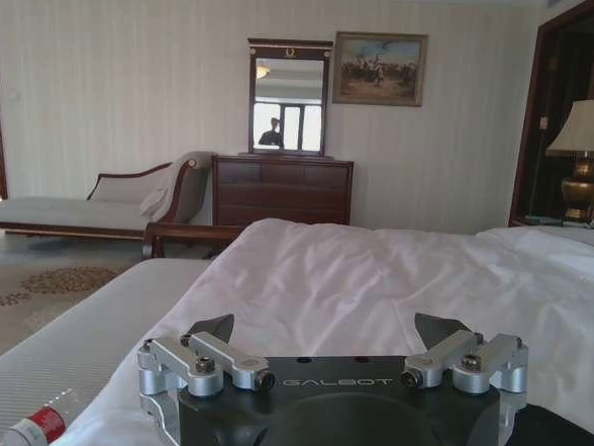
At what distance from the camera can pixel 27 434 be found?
0.61 meters

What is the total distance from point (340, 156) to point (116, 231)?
2007 mm

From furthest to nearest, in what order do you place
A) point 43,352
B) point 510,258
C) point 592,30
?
point 592,30, point 510,258, point 43,352

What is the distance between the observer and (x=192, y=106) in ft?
11.96

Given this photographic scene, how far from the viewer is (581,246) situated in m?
1.28

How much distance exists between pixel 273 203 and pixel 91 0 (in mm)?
2395

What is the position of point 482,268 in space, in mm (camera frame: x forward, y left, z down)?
(1221, -575, 141)

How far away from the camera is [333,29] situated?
348.1 centimetres

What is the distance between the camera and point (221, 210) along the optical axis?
10.891ft

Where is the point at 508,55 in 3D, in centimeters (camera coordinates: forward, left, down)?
(345.8, -185.1, -146.8)

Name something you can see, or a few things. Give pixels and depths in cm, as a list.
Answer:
- clothes [576, 443]: 48.2 cm
- bed [384, 277]: 106.4 cm

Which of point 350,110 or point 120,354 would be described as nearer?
point 120,354

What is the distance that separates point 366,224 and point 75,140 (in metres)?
2.83

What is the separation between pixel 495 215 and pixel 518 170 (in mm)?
460

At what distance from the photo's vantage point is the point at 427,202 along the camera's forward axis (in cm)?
371.3

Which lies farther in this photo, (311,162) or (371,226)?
(371,226)

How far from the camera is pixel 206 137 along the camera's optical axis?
12.100ft

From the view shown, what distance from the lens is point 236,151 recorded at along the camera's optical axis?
145.64 inches
